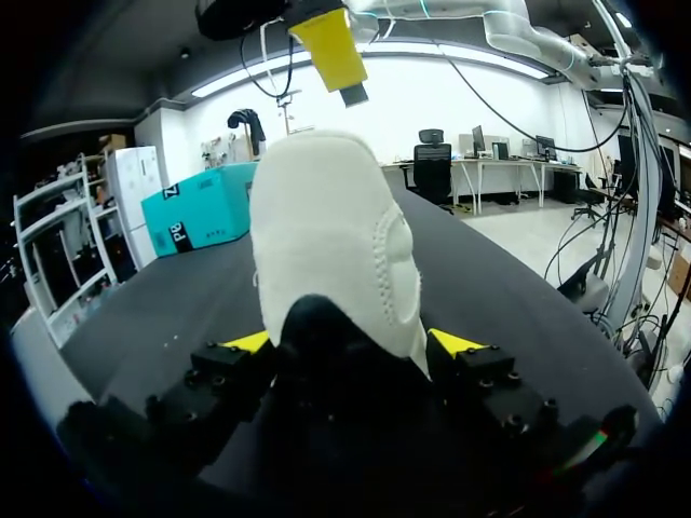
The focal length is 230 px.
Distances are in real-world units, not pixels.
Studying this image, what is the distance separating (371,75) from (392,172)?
156.7 centimetres

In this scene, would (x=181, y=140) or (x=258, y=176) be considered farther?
(x=181, y=140)

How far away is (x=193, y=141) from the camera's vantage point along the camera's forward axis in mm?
2922

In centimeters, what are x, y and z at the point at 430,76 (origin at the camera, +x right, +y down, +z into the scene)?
(122.6, -273.7, 253.5)

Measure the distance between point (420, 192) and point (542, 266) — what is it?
5.219ft

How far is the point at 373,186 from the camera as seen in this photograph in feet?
0.25

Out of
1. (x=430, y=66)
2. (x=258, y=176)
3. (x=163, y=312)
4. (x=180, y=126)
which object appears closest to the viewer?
(x=258, y=176)

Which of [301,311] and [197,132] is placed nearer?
[301,311]

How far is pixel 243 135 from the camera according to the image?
284.3cm

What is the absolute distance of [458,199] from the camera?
10.780ft

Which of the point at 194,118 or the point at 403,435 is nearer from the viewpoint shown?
the point at 403,435

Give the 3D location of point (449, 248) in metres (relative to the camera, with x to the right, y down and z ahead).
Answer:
(0.116, -0.006, 0.248)

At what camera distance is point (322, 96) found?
8.815 feet

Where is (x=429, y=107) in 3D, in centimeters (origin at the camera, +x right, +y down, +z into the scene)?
(118.6, -221.1, 275.9)

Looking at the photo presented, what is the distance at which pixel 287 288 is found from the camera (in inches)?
3.13

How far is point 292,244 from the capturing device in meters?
0.08

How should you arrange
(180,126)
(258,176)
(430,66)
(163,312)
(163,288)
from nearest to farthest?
(258,176) < (163,312) < (163,288) < (430,66) < (180,126)

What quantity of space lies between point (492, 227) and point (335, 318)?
108.25 inches

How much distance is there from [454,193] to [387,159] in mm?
1165

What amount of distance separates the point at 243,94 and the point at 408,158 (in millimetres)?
2818

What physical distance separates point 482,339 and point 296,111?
11.489 ft

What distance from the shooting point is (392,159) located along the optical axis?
307.1 centimetres

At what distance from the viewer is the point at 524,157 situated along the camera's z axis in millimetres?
2918
